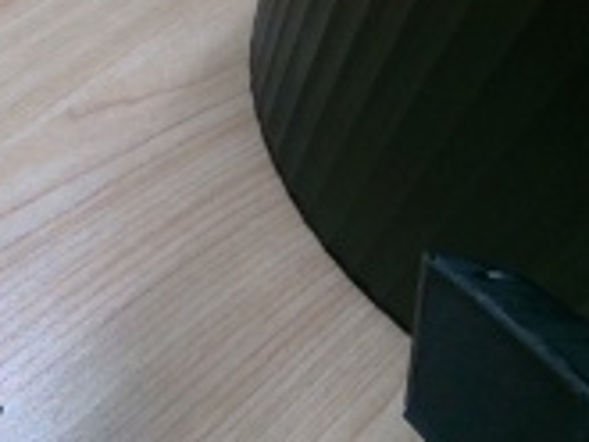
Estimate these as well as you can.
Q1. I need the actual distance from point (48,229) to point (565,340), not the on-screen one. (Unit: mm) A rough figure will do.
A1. 116 millimetres

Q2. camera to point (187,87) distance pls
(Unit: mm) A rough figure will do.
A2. 203 millimetres

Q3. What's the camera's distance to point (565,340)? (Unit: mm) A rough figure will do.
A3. 83 millimetres

